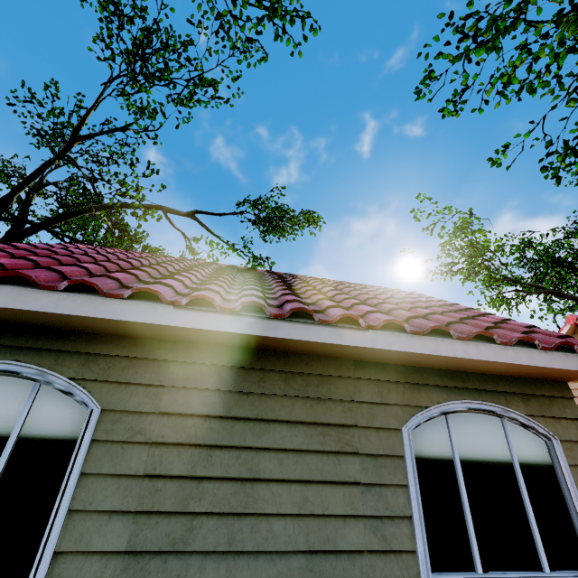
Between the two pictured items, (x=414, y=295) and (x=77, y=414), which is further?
(x=414, y=295)

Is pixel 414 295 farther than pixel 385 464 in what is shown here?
Yes

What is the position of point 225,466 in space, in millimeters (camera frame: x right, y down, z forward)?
(-584, 1629, 2652)

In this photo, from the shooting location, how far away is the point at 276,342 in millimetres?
2977

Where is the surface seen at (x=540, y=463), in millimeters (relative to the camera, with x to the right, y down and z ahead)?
(2871, 1995, 3299)

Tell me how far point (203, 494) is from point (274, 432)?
0.78 meters

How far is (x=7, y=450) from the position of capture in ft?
7.98

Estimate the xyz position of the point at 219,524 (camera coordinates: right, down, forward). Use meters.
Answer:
(-0.59, 2.00, 2.46)

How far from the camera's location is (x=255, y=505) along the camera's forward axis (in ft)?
8.39

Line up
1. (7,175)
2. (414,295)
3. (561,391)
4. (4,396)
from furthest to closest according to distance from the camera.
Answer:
(7,175) > (414,295) > (561,391) > (4,396)

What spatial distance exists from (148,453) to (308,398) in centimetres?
158

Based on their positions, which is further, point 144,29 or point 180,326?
point 144,29

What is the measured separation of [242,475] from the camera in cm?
264

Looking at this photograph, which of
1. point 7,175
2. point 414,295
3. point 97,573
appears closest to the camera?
point 97,573

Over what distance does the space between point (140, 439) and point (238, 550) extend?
125 centimetres

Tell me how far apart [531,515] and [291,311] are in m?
3.27

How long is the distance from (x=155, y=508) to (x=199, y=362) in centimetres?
124

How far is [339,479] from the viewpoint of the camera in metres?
2.78

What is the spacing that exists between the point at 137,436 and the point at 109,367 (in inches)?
28.8

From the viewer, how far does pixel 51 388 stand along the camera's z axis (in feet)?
8.93

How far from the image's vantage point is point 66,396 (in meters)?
2.72

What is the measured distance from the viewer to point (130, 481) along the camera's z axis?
2.47m

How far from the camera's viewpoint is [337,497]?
271 cm
